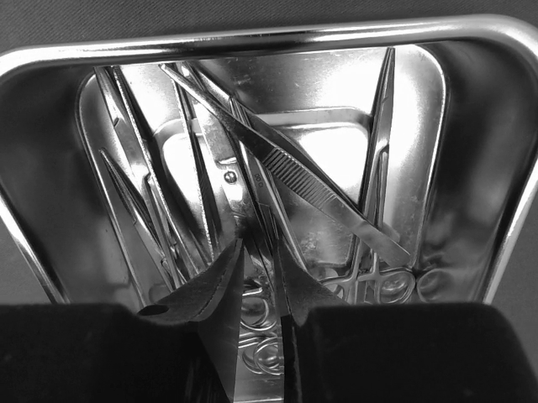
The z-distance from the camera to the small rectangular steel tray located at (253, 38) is 81 millimeters.
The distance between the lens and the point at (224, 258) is 118 millimeters.
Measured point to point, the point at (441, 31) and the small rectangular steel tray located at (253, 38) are 47 millimeters apart.
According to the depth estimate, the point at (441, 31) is 81 millimeters from the camera.
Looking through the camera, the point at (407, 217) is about 150 millimeters away.
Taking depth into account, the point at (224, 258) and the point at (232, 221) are 30 millimeters apart.
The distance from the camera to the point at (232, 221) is 145 millimeters.
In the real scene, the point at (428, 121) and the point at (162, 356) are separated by 123 millimeters, point to point.
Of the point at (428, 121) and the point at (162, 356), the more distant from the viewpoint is the point at (428, 121).
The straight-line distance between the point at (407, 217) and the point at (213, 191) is 88 millimeters.
